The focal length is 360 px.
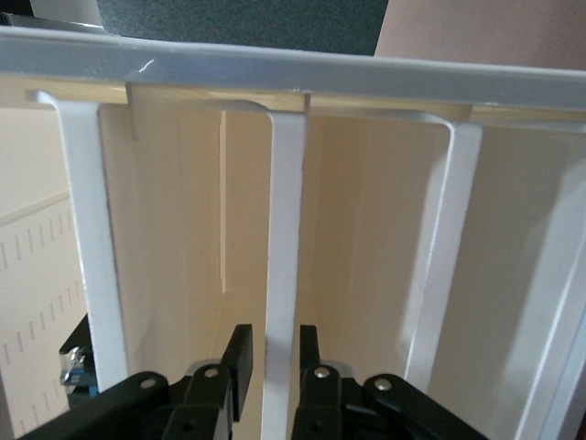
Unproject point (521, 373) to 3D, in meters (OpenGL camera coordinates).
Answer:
(0.120, -0.079, -0.187)

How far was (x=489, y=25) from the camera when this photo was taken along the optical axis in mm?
268

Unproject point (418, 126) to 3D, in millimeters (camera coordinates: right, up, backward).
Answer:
(58, 46, -166)

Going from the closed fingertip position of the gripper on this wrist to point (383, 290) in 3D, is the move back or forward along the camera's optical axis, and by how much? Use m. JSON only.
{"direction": "forward", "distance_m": 0.051}

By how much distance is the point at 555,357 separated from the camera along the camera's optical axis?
0.17 metres

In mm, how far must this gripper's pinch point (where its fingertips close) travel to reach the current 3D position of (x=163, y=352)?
66

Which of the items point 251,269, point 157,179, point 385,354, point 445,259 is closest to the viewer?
point 445,259

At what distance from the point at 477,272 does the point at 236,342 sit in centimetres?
13.8

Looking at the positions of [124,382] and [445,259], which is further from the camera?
[445,259]

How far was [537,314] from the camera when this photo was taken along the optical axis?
179 mm

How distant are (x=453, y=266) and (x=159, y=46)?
5.27 inches

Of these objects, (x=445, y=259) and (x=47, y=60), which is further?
(x=445, y=259)

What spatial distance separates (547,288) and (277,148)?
0.15 meters

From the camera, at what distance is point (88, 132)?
0.11m

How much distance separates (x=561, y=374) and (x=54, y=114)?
0.29 meters

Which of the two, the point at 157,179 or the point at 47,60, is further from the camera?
the point at 157,179

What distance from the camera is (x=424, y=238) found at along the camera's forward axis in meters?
0.15

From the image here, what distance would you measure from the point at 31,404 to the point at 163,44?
197 millimetres

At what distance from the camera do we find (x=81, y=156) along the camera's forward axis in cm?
11.3

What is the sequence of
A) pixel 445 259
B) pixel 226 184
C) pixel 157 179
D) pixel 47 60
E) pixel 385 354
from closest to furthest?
1. pixel 47 60
2. pixel 445 259
3. pixel 157 179
4. pixel 385 354
5. pixel 226 184

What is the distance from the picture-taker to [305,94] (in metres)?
0.12

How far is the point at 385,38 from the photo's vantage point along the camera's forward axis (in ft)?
1.63

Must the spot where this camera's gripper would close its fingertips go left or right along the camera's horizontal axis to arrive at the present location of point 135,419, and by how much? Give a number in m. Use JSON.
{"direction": "left", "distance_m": 0.036}

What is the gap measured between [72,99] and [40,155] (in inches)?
4.03

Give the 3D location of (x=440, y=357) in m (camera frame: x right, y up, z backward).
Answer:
(0.090, -0.082, -0.218)

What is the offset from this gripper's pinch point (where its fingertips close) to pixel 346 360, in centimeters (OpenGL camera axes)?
(5.7, -6.2, -15.9)

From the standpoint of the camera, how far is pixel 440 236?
0.470 ft
